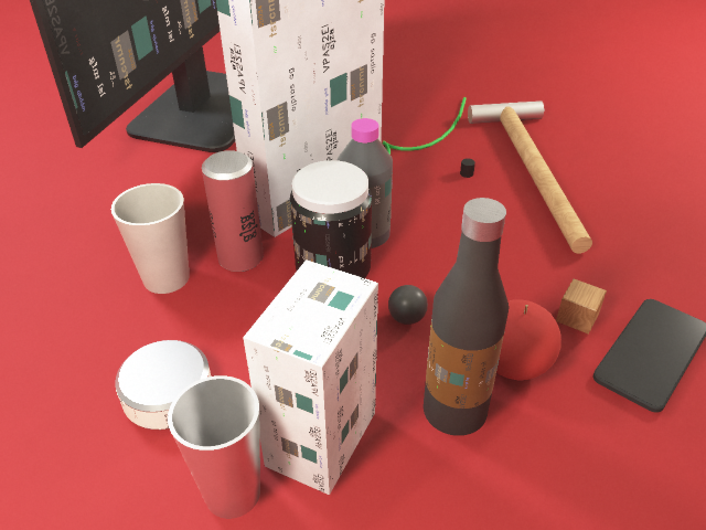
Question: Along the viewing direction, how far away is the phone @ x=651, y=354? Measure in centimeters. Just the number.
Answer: 67.6

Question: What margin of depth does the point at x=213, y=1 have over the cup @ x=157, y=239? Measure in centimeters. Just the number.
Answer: 31.5

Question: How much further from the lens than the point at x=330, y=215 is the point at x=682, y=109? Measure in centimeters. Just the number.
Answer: 37.2

